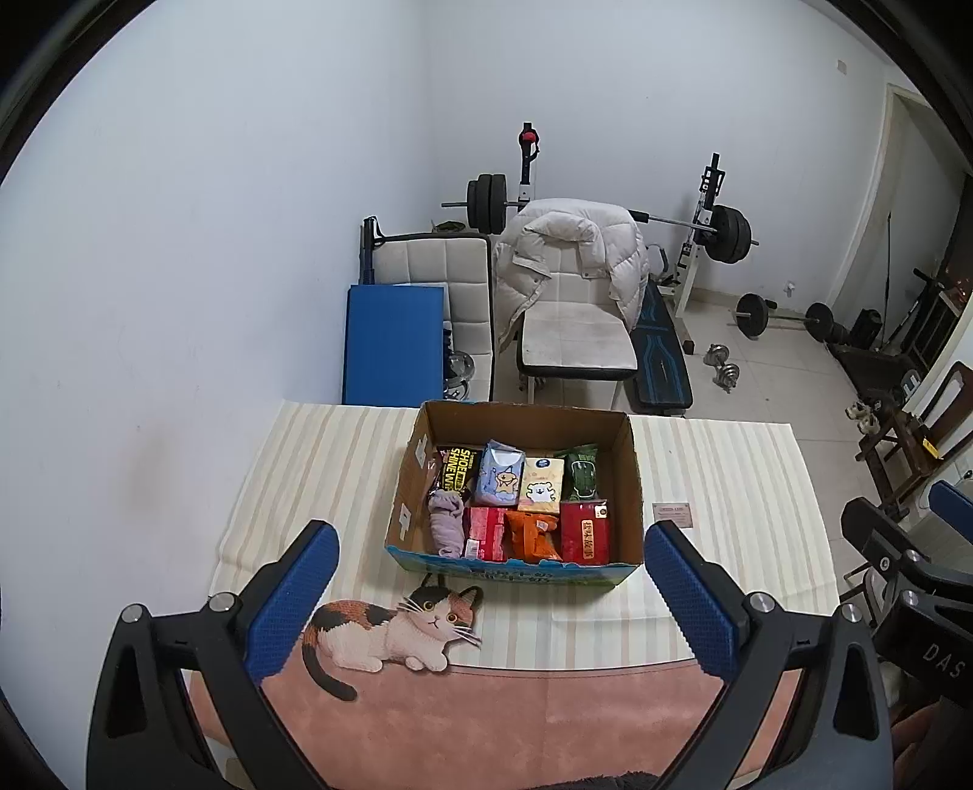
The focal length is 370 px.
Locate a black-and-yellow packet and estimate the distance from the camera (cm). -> (458,470), 58.2 cm
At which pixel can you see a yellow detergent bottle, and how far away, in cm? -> not in frame
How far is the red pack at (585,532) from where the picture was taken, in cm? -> 50.3
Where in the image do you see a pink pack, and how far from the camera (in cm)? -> (485,533), 51.0 cm
